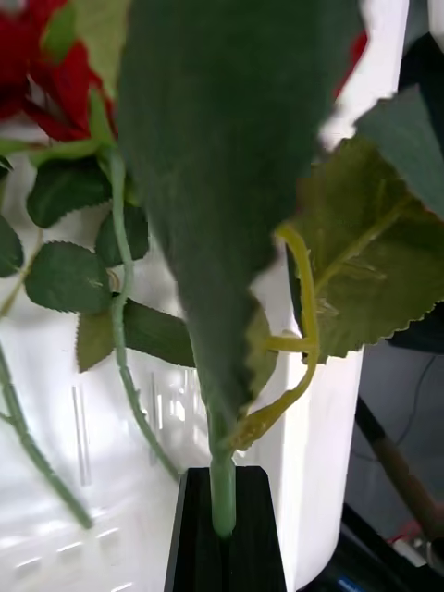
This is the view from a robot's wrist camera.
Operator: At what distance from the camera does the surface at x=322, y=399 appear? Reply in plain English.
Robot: Roughly 13.2 in.
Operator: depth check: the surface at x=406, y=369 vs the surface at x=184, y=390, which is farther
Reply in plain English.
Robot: The surface at x=406, y=369 is deeper.
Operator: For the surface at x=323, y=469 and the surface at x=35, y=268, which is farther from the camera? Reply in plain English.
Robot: The surface at x=323, y=469, I'd say.
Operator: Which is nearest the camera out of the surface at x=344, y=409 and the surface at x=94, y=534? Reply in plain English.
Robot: The nearer one is the surface at x=94, y=534.
